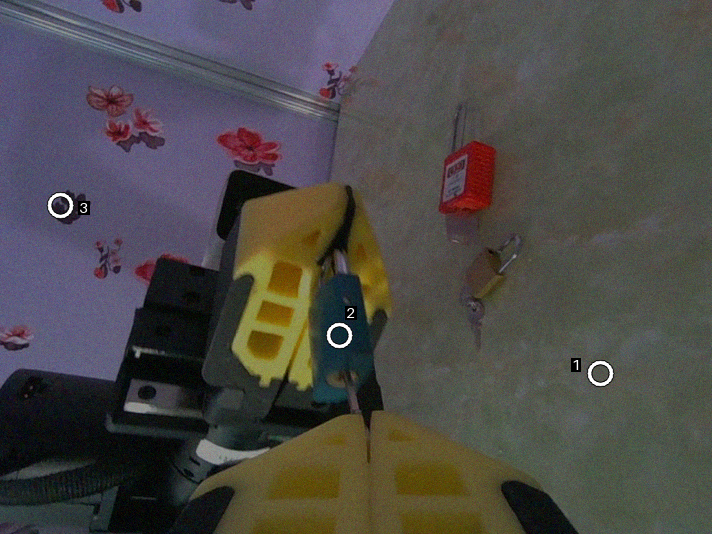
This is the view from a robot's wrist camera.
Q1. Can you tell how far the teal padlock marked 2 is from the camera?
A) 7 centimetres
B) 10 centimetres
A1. B

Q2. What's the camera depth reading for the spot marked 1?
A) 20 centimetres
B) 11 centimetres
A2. A

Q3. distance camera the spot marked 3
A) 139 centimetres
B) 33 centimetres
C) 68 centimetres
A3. C

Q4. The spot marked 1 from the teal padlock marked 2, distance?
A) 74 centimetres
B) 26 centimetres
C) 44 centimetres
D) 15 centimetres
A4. D

